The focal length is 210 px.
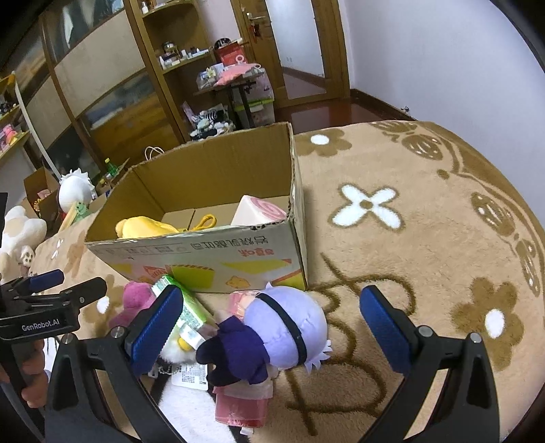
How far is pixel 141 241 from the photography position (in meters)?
0.145

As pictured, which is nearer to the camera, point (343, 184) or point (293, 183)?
point (293, 183)

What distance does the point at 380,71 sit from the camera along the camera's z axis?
3.883 ft

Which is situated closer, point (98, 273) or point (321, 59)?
point (98, 273)

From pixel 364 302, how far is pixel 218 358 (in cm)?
10.1

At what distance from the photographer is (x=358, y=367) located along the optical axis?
0.466 feet

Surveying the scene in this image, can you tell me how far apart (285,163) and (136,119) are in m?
1.399

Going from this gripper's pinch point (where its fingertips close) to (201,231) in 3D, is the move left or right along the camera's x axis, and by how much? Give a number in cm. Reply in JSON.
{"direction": "left", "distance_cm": 4.7}

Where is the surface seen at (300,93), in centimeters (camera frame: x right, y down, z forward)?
(27.6, -126.7, 170.5)

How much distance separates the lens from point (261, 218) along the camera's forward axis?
0.579 ft

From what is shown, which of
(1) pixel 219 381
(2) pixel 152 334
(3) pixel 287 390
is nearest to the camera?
(2) pixel 152 334

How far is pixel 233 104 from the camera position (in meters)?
1.335

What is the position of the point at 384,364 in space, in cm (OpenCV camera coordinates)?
(9.9, 12.2, 13.6)

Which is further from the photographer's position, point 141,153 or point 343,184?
point 141,153

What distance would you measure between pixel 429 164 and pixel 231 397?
40.8 cm

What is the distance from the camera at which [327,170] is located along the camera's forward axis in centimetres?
30.8

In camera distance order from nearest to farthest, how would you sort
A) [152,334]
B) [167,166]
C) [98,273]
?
[152,334], [167,166], [98,273]

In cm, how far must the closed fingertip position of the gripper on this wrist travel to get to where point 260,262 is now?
3.4

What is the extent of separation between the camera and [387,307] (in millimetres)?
80

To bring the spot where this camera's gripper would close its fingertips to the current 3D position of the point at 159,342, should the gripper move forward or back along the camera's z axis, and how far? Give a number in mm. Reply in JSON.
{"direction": "back", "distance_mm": 56}

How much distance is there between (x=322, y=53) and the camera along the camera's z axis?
1385mm

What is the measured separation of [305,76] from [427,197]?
1922 mm

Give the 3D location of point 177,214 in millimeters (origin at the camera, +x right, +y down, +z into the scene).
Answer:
(-158, -20, 327)

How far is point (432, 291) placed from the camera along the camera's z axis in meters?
0.159

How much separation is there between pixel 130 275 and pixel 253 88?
4.557 feet

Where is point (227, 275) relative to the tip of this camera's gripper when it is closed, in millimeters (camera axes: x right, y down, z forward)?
(-42, 8, 55)

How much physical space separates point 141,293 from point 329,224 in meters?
0.233
